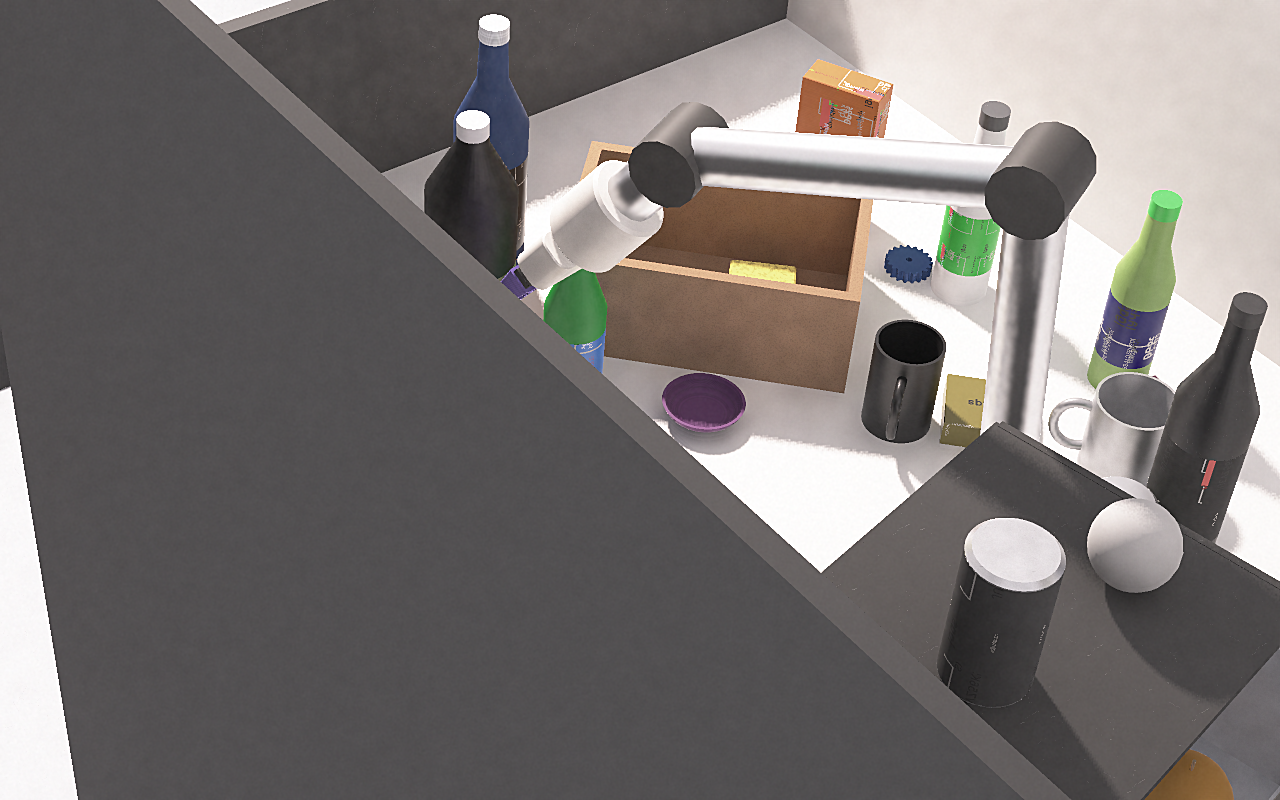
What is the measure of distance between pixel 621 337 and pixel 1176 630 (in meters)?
0.816

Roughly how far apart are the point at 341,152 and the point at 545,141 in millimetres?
1035

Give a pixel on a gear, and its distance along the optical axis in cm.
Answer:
(908, 264), 237.7 cm

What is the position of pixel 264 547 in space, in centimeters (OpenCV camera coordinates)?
(-32.0, 12.6, 188.4)

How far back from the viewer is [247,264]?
167.7 centimetres

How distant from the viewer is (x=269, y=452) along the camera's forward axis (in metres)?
1.790

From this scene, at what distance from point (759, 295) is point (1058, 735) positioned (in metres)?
0.783

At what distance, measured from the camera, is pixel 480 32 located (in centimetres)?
214.4

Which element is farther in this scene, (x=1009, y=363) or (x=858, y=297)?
(x=858, y=297)

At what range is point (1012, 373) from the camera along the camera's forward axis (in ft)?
5.634

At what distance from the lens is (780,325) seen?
2.187m

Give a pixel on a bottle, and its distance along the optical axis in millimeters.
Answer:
[1211, 426], 1948 millimeters

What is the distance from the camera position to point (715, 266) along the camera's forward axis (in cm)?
236.7

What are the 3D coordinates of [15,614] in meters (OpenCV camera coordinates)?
(-0.874, 0.300, 3.096)

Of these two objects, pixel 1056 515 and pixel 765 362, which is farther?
pixel 765 362

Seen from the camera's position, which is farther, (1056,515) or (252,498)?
(252,498)

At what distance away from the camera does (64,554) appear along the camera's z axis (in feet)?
7.864

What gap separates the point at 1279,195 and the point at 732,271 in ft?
1.830

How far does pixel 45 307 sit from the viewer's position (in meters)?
2.118
